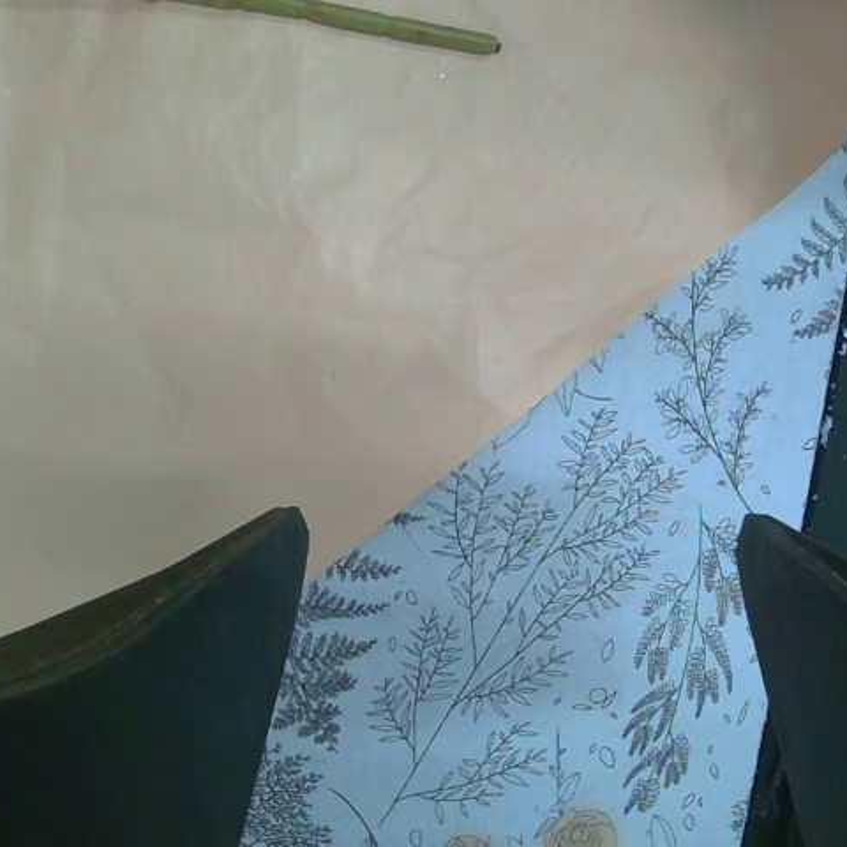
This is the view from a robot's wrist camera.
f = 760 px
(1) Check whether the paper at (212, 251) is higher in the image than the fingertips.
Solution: Yes.
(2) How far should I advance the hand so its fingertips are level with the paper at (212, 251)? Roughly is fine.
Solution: Approx. 10 centimeters.
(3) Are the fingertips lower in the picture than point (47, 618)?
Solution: No.
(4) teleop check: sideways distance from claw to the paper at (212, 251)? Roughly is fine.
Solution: Left: 9 centimeters.
